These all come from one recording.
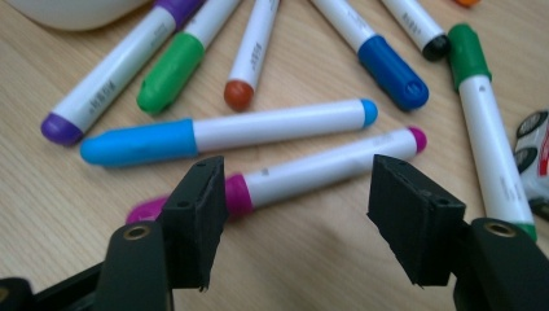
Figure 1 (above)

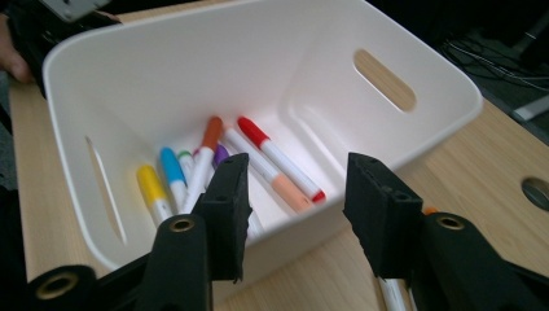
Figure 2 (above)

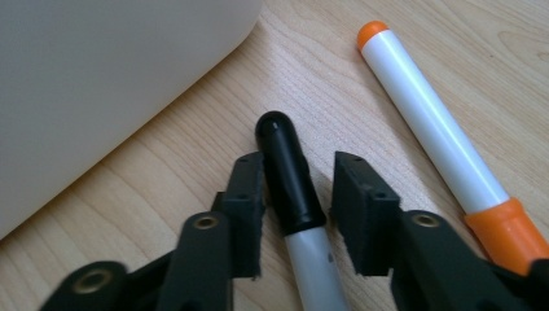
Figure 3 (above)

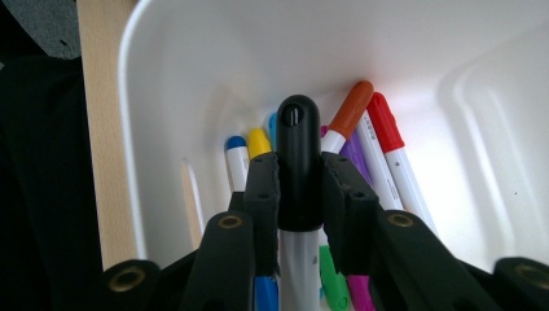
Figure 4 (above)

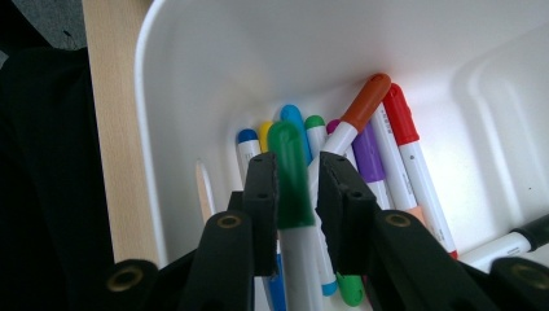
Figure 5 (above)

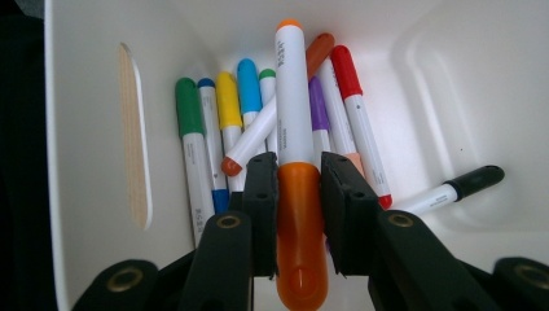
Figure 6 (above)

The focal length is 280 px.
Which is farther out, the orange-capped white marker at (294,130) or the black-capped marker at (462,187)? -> The black-capped marker
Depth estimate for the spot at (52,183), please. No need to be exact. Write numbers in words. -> Seven centimetres
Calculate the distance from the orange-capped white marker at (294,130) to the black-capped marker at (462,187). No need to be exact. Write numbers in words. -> Seventeen centimetres
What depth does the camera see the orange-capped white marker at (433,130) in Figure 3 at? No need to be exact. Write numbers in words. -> Eleven centimetres
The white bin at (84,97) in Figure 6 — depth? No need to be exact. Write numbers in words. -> Nine centimetres
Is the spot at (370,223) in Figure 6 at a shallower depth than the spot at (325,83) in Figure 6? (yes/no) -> Yes
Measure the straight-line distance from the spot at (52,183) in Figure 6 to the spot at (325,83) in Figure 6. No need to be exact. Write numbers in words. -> Twenty centimetres
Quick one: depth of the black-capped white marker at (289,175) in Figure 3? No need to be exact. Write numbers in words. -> Nine centimetres
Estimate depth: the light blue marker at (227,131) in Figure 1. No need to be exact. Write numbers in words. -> Thirteen centimetres
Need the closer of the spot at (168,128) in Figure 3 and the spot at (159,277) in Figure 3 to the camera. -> The spot at (159,277) in Figure 3
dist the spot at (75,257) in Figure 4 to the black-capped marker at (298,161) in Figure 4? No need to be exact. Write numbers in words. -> Twenty-four centimetres
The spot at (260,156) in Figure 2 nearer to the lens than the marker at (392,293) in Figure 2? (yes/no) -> No
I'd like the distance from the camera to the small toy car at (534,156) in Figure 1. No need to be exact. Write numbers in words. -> Thirteen centimetres
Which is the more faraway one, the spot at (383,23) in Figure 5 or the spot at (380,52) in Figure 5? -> The spot at (380,52) in Figure 5
